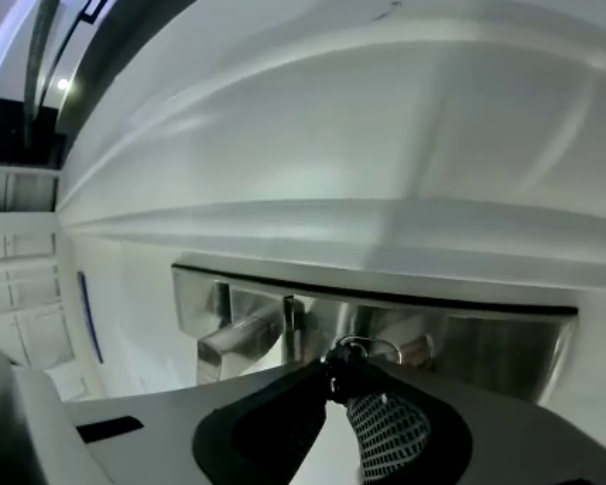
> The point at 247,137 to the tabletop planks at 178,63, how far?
tabletop planks not found
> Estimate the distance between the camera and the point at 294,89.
approx. 85mm
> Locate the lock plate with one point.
495,349
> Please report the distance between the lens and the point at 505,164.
approx. 55mm
